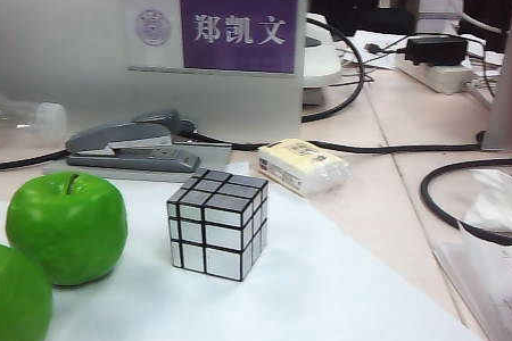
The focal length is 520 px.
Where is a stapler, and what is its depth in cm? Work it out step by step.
Pixel: (138, 143)
Edge pixels: (132, 169), (134, 119)
Span in pixels = sqrt((134 - 132)**2 + (169 - 119)**2) = 50 px
Real span ~ 5.0 cm
Depth = focal length * real span / span in pixels = 520 * 5.0 / 50 = 52.0 cm
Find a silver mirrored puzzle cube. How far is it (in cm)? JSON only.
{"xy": [216, 211], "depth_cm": 34.8}
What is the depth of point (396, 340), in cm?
31.9
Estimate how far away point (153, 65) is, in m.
0.56
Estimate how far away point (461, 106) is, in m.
0.72
